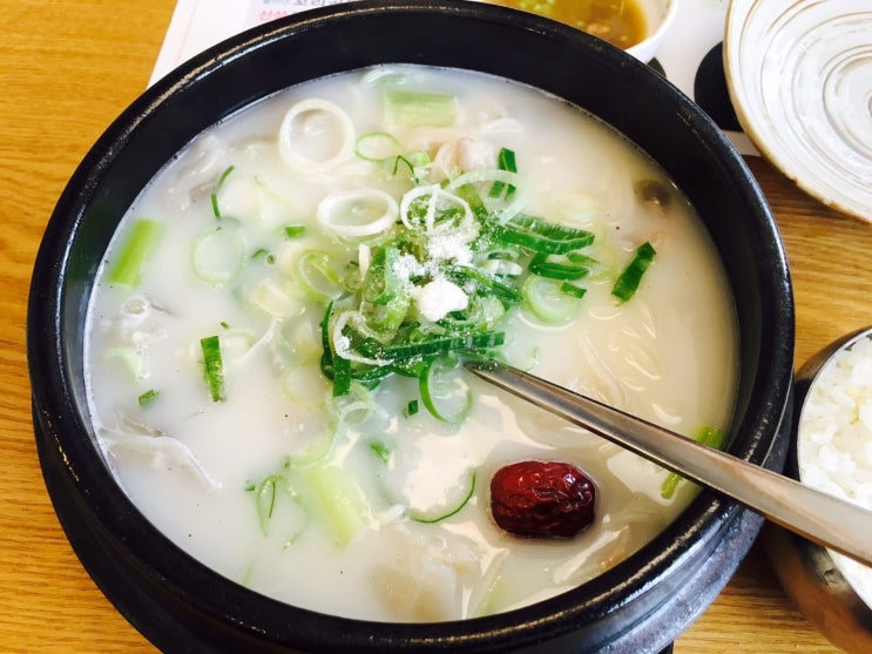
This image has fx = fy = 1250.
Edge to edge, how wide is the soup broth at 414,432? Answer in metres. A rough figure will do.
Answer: 0.16 meters.
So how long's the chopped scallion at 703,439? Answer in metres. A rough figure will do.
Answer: 0.02 meters.
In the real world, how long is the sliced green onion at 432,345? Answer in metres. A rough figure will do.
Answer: 0.03 meters.
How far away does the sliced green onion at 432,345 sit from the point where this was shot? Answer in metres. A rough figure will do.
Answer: 0.29 meters.
